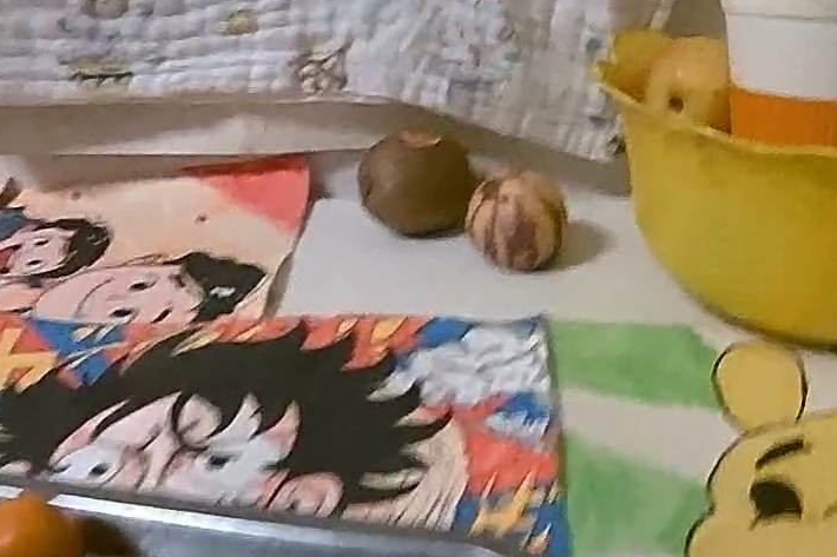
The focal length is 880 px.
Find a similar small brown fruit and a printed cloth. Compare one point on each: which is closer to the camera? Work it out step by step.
Similar small brown fruit: pixel (519, 213), depth: about 40.6 cm
Printed cloth: pixel (198, 245), depth: about 48.4 cm
Depths: 40.6 < 48.4
Closer to the camera: similar small brown fruit
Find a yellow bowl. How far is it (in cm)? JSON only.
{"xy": [814, 245], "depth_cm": 29.8}
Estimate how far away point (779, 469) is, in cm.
28.4
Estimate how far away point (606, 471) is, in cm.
28.9
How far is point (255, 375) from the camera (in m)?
0.360
